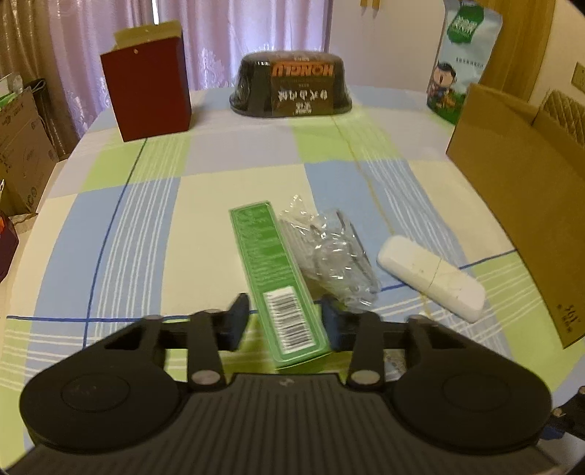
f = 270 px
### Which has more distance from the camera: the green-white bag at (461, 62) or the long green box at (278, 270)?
the green-white bag

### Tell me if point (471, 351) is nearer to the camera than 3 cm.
no

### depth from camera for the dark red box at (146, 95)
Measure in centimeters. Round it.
30 cm

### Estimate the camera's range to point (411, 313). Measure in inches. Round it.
8 in

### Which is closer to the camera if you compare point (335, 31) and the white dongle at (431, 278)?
the white dongle at (431, 278)

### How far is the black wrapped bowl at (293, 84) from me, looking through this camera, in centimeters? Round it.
36 cm

